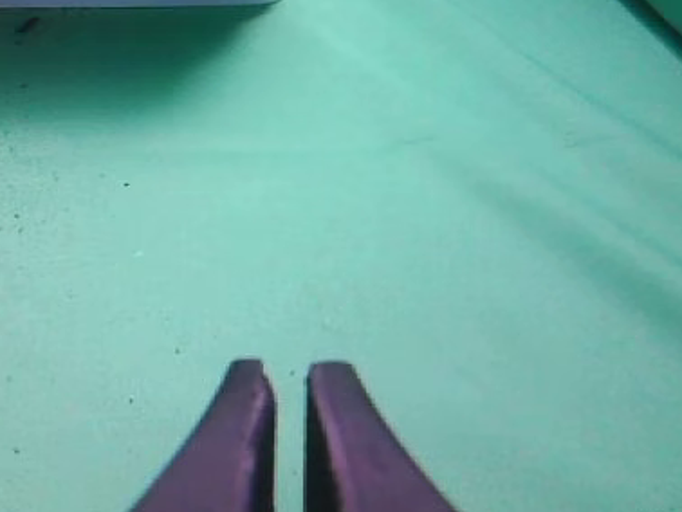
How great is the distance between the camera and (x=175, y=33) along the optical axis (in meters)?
0.450

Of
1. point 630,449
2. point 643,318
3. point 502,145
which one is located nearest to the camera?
point 630,449

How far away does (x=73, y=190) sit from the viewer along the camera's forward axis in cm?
35.3

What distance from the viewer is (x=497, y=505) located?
10.14 inches

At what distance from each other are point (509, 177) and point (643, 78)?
0.106 metres

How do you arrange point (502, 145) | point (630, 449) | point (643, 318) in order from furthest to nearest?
1. point (502, 145)
2. point (643, 318)
3. point (630, 449)

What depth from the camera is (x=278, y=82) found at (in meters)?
0.415

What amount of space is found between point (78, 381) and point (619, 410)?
167 mm

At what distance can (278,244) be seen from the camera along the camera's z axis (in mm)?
332

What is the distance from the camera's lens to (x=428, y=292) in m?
0.315

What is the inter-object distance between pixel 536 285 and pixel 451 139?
9.0 cm

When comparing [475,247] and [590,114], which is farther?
[590,114]

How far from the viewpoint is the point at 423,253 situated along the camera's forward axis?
32.9cm

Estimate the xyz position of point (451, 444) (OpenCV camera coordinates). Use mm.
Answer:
(32, 55, 271)

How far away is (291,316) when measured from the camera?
0.306 meters

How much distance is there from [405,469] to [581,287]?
0.790 feet

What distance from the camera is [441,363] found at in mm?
293

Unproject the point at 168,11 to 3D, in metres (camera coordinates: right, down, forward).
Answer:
(-0.094, -0.133, 0.467)

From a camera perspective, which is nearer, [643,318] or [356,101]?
[643,318]

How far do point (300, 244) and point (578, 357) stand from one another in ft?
0.343

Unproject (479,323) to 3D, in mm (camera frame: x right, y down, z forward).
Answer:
(46, 22, 305)

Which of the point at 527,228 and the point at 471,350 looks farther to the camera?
the point at 527,228

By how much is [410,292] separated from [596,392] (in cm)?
6.8
